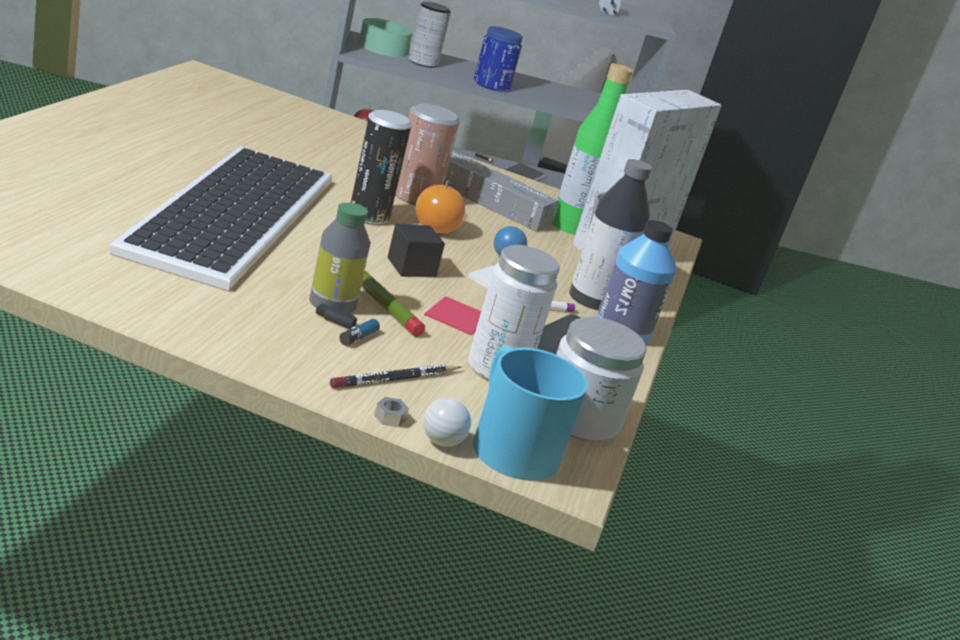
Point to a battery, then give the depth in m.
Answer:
(359, 332), 1.056 m

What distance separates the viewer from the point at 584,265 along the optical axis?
125.8 centimetres

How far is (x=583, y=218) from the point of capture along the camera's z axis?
1.406m

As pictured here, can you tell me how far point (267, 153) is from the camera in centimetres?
144.0

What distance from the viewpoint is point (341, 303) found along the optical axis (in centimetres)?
109.6

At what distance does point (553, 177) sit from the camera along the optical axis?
2446mm

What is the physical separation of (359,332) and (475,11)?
2.485 meters

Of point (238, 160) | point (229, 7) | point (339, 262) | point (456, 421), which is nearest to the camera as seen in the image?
point (456, 421)

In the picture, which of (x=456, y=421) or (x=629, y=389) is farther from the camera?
(x=629, y=389)

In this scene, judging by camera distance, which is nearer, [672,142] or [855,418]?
[672,142]

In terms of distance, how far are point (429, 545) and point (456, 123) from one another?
820 mm

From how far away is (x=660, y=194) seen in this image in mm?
1417

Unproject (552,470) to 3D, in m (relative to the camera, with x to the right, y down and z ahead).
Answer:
(0.064, 0.133, 0.939)

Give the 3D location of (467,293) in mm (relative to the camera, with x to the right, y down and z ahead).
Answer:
(-14, -31, 1221)

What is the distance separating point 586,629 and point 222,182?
0.982m

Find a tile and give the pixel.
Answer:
(455, 315)

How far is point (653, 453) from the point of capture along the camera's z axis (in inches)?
91.30

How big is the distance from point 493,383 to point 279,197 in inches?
19.15

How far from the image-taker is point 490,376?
0.997 metres
